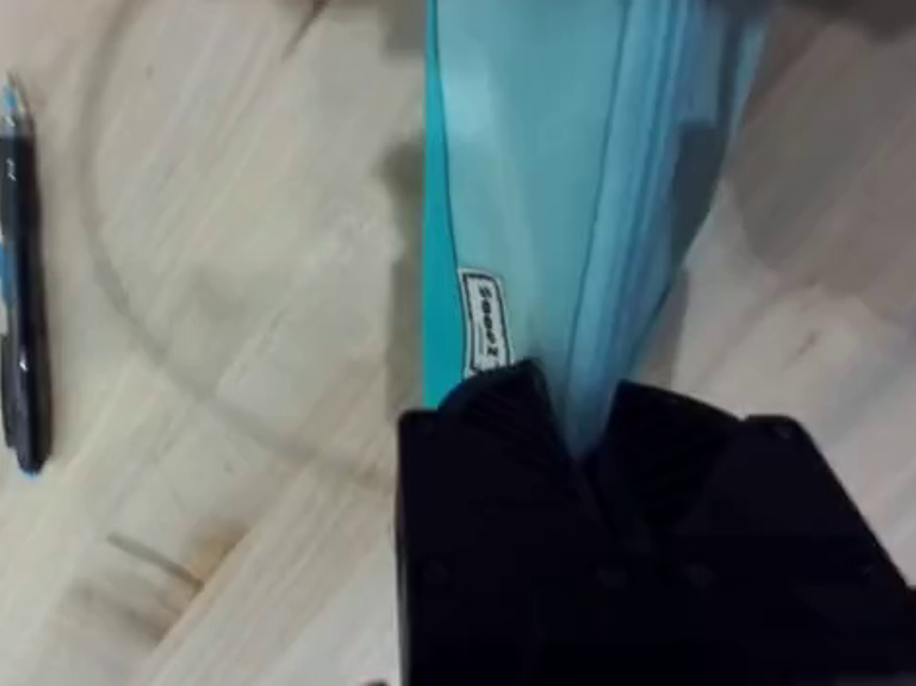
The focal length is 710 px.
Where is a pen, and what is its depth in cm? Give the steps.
Pixel: (18, 296)
Edges: (7, 76), (31, 472)
Span in the image = √((31 - 7)² + (472 - 76)²) = 397 px
Actual span ≈ 14.6 cm
Distance from the camera = focal length × actual span / span in the image = 710 × 14.6 / 397 = 26.1 cm
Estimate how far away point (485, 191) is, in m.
0.190
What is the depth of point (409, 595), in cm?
12.3
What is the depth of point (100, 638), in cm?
31.3
